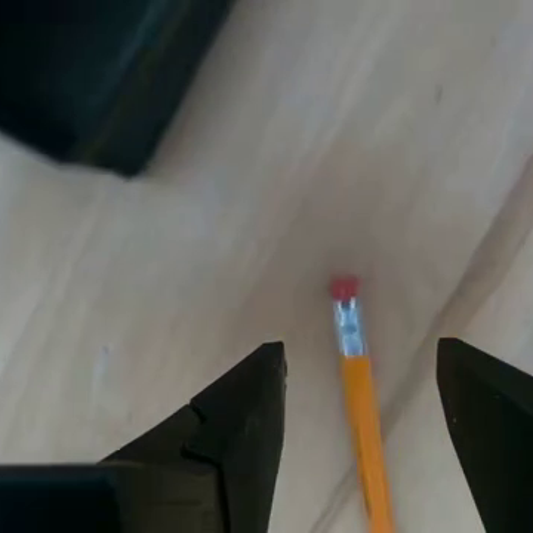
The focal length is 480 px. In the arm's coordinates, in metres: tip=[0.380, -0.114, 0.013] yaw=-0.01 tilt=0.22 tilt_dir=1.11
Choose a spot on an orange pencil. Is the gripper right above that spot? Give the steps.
Orange pencil: pixel (357, 364)
Spot straight below the gripper: (346, 334)
Error right in the picture ≈ 0.003 m
Error up in the picture ≈ -0.008 m
Picture right, in the arm's axes = (cos(yaw), sin(yaw)) = (cos(-0.01), sin(-0.01)) = (1.000, -0.010)
Picture up, in the arm's axes = (-sin(yaw), cos(yaw)) = (0.010, 1.000)
Move = error right × picture right + error up × picture up = 0.003 × (1.000, -0.010) + (-0.008) × (0.010, 1.000) = (0.003, -0.008) m
Goal = tip + move = (0.380, -0.114) + (0.003, -0.008) = (0.383, -0.122) m
Distance to move = √(0.003² + (-0.008)²) = 0.009 m
Lined up (within 0.02 m)? 0.009 < 0.02, so yes
